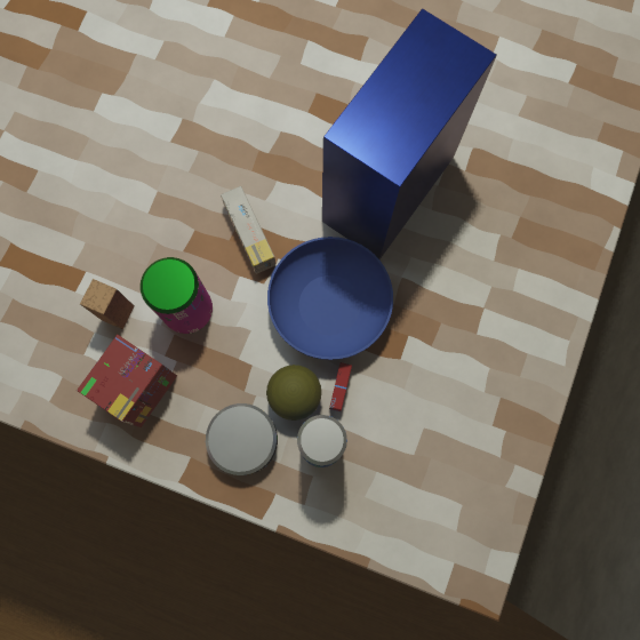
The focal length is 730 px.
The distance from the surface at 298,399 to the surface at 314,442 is 3.5 inches.
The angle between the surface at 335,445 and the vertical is 89°.
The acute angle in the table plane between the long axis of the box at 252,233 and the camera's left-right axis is 65°.
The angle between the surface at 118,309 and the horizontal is 90°.
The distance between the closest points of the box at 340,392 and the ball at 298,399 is 0.5 inches.
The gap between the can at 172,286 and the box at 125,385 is 1.7 inches.
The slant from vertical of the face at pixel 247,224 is 90°.
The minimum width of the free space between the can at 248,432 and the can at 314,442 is 1.1 inches.
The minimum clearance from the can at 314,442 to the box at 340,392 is 0.8 inches.
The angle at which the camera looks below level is 78°.
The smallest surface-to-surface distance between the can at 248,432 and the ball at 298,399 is 0.3 inches.
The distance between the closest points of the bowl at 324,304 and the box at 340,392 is 0.2 inches.
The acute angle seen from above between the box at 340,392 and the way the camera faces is 13°.
